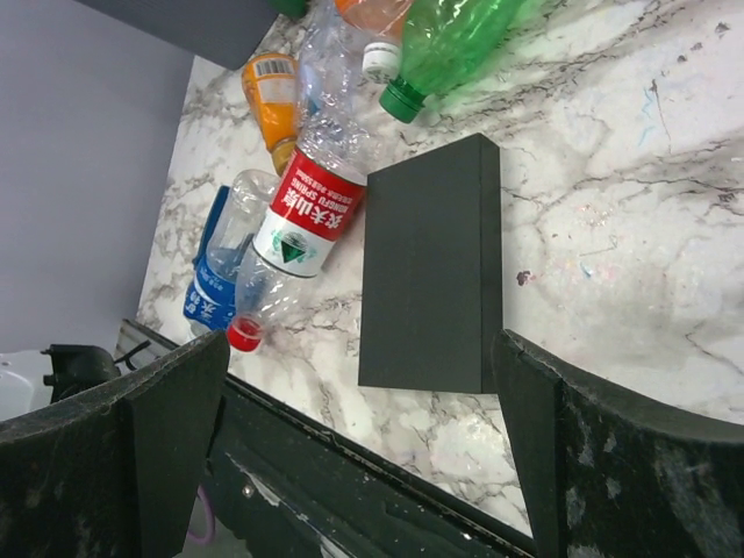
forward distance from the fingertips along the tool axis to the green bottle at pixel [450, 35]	22.1cm
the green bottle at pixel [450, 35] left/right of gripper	right
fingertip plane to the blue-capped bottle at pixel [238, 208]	23.1cm
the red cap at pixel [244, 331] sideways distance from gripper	left by 11.3cm
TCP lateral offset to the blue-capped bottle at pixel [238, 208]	left by 11.5cm
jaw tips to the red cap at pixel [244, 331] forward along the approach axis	15.3cm
